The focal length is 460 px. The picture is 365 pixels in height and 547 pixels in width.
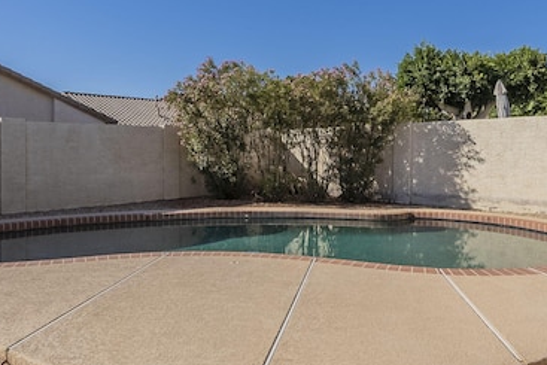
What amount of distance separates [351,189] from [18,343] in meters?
11.0

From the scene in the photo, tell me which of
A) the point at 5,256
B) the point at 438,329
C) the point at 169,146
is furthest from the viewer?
the point at 169,146

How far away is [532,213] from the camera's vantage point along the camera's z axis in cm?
1116

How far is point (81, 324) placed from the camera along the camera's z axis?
3.97 meters

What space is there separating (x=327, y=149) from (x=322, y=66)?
2.49 metres

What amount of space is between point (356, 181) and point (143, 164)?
6388mm

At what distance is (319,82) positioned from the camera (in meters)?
12.5

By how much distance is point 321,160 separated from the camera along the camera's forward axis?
13962mm

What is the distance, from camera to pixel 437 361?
10.8 feet

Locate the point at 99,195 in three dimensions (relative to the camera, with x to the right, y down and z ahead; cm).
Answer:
(-491, 36, 1288)

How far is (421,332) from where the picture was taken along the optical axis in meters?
3.80

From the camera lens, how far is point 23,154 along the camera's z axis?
37.5 feet

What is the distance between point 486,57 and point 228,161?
16.0 m

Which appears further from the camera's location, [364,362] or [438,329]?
[438,329]

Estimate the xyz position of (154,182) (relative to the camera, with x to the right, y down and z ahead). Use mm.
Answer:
(-3673, -23, 14094)

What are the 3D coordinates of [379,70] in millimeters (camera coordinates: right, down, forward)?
(2941, -3131, 12705)

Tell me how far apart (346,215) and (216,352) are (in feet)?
27.9

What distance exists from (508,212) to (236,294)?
9.17 meters

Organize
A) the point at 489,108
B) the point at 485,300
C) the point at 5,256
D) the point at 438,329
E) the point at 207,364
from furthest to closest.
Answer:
the point at 489,108 > the point at 5,256 > the point at 485,300 > the point at 438,329 > the point at 207,364

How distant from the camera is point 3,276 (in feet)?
18.0

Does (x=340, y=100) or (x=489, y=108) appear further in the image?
(x=489, y=108)

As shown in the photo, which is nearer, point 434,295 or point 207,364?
point 207,364

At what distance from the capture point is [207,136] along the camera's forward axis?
1371 cm
